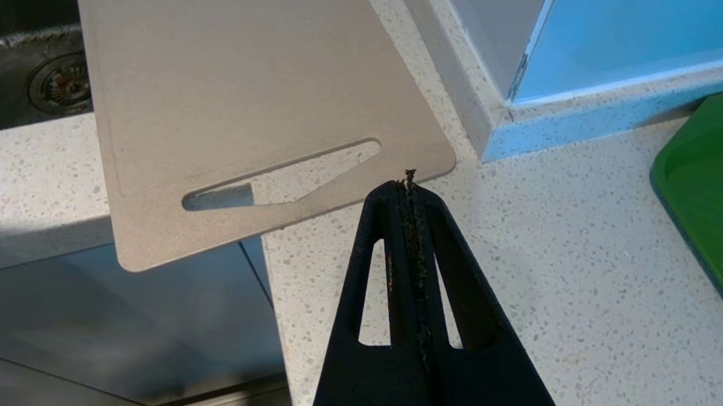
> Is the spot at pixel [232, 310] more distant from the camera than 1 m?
no
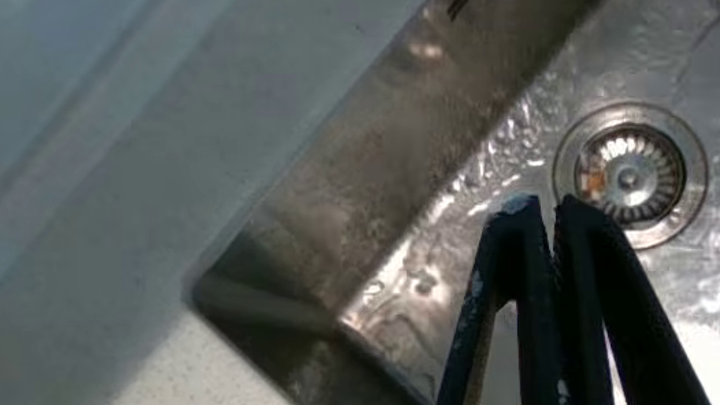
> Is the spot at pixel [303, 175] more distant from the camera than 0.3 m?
yes
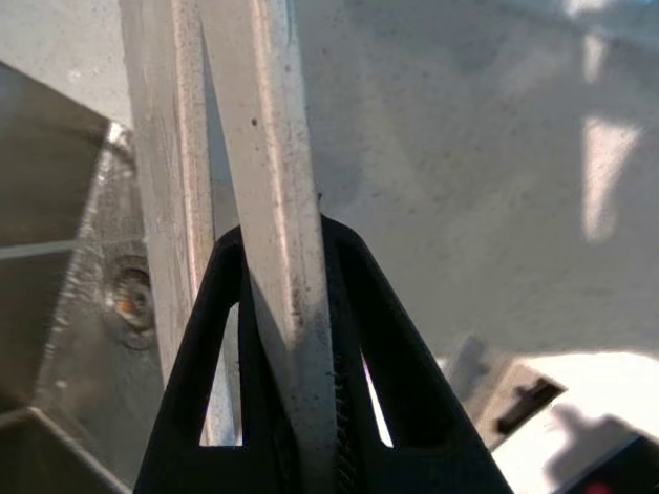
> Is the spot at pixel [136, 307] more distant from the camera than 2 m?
no
